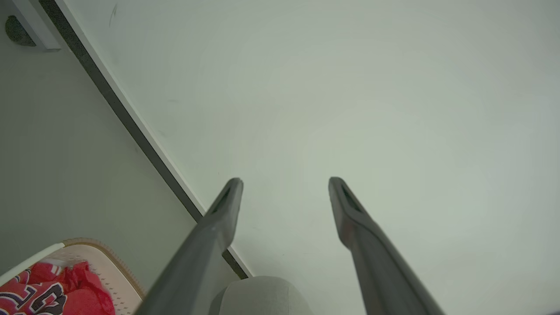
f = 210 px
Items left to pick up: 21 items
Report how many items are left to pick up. 21 items
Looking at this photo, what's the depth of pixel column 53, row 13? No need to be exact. around 52 cm
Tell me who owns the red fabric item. The photo can't show who owns the red fabric item, so I can't tell.
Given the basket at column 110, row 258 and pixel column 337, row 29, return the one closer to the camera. the basket at column 110, row 258
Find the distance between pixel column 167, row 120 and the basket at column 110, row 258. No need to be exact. around 44 cm
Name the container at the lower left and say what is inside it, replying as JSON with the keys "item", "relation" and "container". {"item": "red fabric with black and white markings", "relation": "in", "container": "light-coloured basket"}
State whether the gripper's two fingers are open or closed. Open
